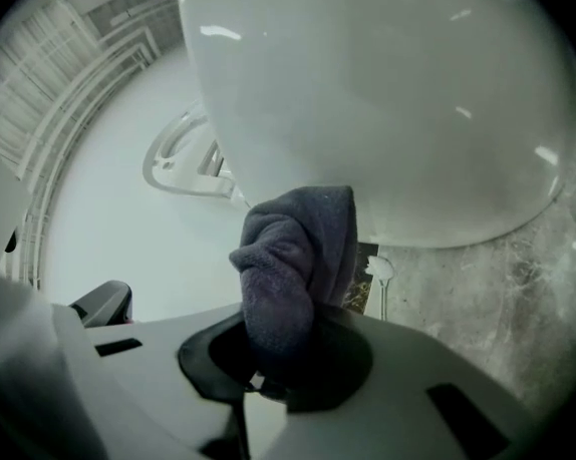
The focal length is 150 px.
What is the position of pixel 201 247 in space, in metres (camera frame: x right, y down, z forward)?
(-0.301, 0.061, 0.476)

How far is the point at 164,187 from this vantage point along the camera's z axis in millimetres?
312

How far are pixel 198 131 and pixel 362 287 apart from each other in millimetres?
822

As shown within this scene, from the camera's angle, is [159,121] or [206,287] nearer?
[206,287]

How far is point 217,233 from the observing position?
48.8cm

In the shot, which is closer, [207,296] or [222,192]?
[222,192]

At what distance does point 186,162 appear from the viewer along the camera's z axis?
291 mm

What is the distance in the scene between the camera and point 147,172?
39.7 centimetres

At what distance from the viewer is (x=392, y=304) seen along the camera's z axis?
1.177 ft

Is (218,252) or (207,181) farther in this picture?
(218,252)

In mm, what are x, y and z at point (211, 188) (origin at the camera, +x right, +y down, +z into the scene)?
(-157, -85, 281)

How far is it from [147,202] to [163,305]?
0.434 metres

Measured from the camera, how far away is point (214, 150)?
310 millimetres

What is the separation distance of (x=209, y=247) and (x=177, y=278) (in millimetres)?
171

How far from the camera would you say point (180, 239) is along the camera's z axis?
47.7 centimetres

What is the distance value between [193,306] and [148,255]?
28.2 centimetres

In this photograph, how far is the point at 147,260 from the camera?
453mm
